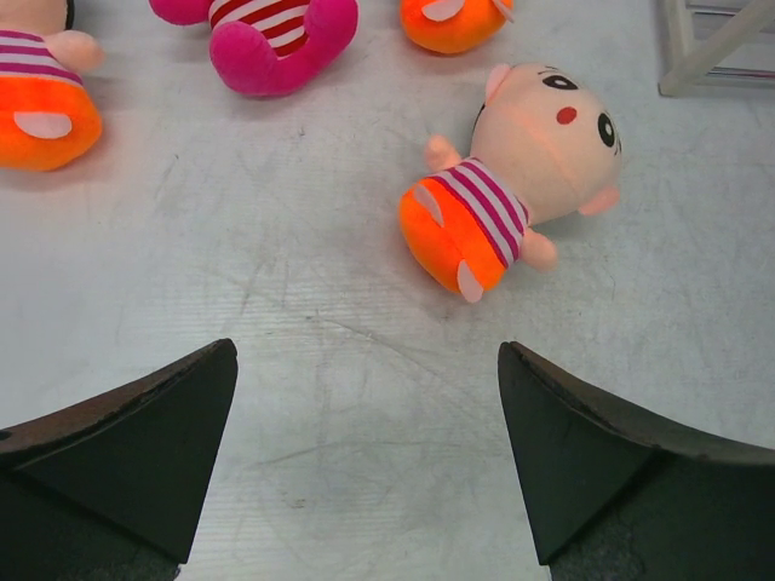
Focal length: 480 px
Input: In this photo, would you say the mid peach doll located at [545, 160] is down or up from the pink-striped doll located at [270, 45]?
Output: down
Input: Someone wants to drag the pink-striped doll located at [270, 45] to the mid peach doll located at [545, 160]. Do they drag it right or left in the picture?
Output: right
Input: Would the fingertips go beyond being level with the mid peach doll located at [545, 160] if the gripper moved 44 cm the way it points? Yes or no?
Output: yes
